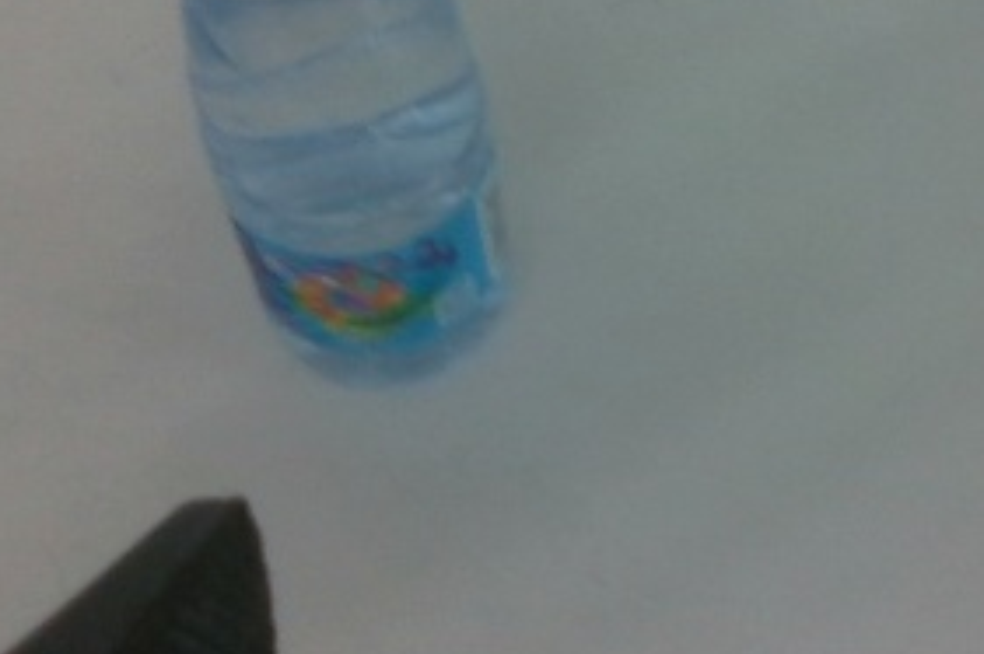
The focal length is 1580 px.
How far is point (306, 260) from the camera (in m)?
0.37
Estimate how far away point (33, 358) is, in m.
0.42
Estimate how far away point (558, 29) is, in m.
0.50
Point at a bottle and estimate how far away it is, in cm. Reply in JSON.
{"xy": [341, 85], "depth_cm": 33.7}
